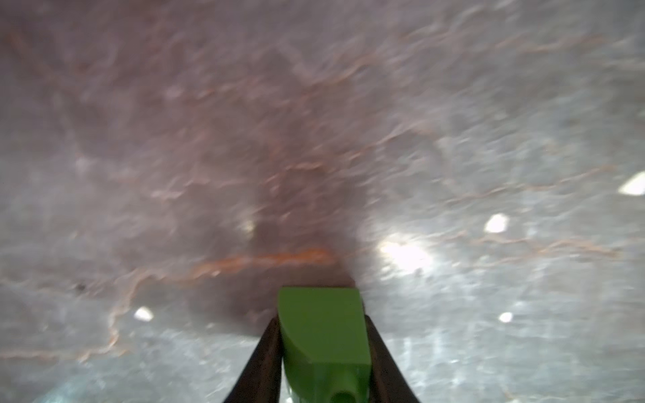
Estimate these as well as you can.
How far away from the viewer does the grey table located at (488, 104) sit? Approximately 70 millimetres.
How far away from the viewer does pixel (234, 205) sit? Approximately 80 millimetres.
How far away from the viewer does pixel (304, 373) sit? Approximately 72 millimetres.
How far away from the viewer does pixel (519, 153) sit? Approximately 75 millimetres.
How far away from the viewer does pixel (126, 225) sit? Approximately 82 millimetres.
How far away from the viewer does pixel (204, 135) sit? Approximately 72 millimetres.
